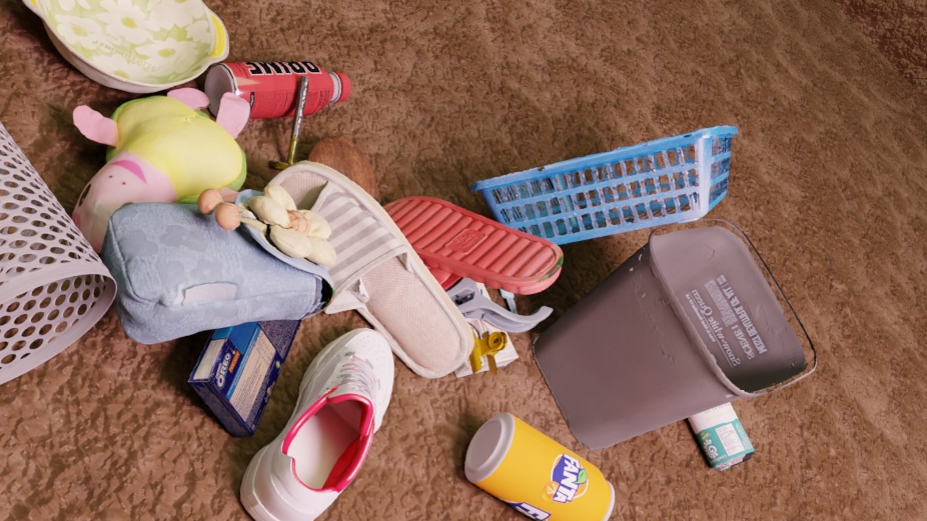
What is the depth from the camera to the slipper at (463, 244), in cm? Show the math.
Edge pixels: (384, 208), (558, 276)
True size across the line of sight ~ 19.9 cm
Size in pixels = sqrt((558 - 384)**2 + (276 - 208)**2) = 187 px
Focal length ~ 920 px
Distance from the camera = focal length * true size / size in pixels = 920 * 19.9 / 187 = 97.9 cm
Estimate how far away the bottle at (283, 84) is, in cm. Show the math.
Edge pixels: (203, 90), (351, 88)
True size across the line of sight ~ 16.8 cm
Size in pixels = sqrt((351 - 203)**2 + (90 - 88)**2) = 148 px
Distance from the camera = focal length * true size / size in pixels = 920 * 16.8 / 148 = 104.4 cm
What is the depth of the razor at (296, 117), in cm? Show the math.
Edge pixels: (308, 78), (274, 169)
True size across the line of sight ~ 10.7 cm
Size in pixels = sqrt((308 - 274)**2 + (169 - 78)**2) = 97 px
Distance from the camera = focal length * true size / size in pixels = 920 * 10.7 / 97 = 101.5 cm
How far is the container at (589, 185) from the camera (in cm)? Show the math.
Edge pixels: (474, 190), (737, 128)
True size across the line of sight ~ 31.7 cm
Size in pixels = sqrt((737 - 474)**2 + (190 - 128)**2) = 270 px
Distance from the camera = focal length * true size / size in pixels = 920 * 31.7 / 270 = 108.0 cm
